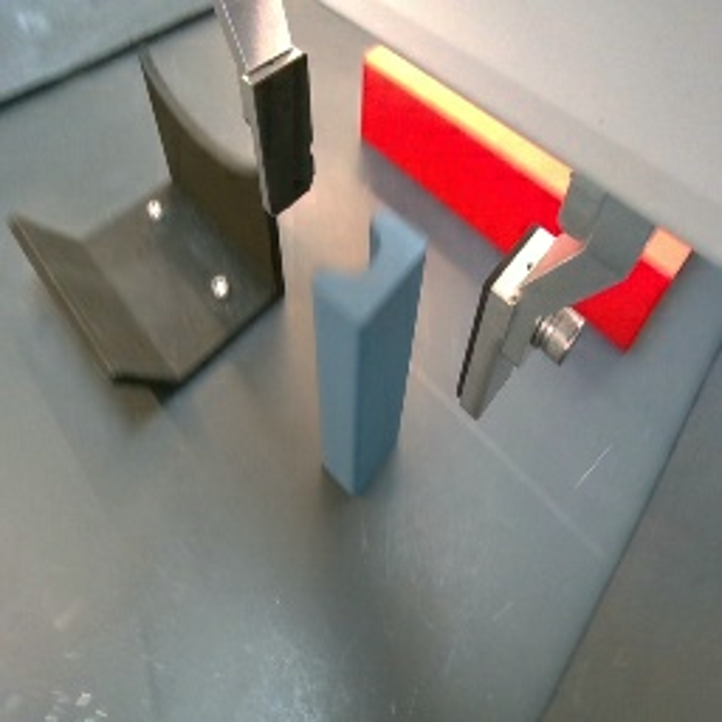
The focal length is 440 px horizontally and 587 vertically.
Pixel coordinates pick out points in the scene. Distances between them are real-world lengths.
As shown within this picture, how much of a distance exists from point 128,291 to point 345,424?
0.17 metres

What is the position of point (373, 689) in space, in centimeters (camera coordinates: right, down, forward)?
(0.9, 10.2, 18.1)

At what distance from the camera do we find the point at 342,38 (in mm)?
437

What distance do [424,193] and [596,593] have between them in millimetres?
224

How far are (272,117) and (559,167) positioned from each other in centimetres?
20.2

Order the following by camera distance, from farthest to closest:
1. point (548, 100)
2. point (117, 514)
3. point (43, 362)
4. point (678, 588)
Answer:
point (43, 362), point (117, 514), point (678, 588), point (548, 100)

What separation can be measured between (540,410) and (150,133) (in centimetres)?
33.2

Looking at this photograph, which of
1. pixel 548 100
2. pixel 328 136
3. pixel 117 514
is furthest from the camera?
pixel 328 136

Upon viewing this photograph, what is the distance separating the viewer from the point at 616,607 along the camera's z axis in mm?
185

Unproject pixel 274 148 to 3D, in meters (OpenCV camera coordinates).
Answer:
(-0.025, -0.050, 0.139)

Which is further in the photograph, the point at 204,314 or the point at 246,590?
the point at 204,314

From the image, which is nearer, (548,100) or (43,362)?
(548,100)

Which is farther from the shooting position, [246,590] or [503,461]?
[503,461]

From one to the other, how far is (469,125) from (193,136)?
17.1 cm

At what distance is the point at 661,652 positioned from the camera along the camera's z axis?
0.16m

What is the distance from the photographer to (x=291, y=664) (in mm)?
185

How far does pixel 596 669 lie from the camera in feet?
0.56

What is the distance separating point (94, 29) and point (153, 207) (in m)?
0.21

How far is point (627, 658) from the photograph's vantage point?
0.552 ft

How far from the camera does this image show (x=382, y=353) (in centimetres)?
16.4

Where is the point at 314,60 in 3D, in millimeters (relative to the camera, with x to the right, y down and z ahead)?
(-36, -214, 415)

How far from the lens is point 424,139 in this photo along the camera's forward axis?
1.015ft

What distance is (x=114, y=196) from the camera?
1.052 ft
